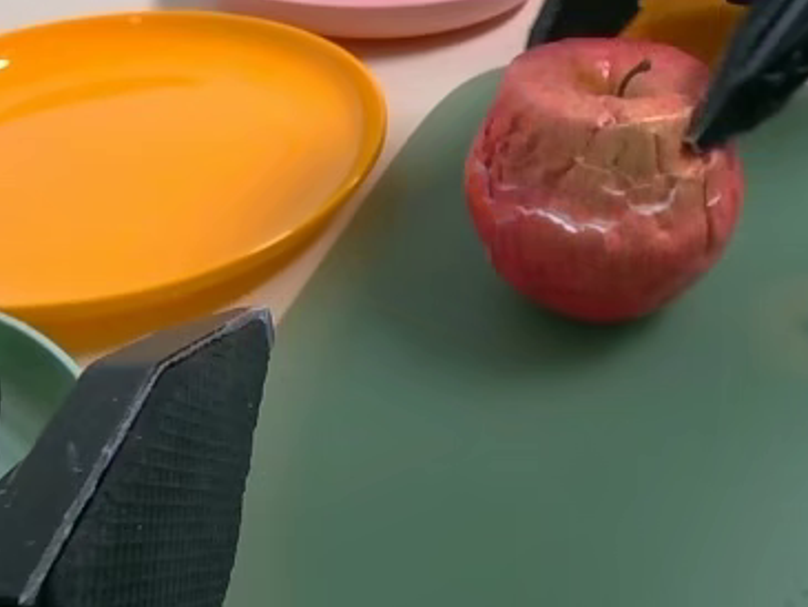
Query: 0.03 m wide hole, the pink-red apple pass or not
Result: nope
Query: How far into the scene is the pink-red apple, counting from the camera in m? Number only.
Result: 0.215
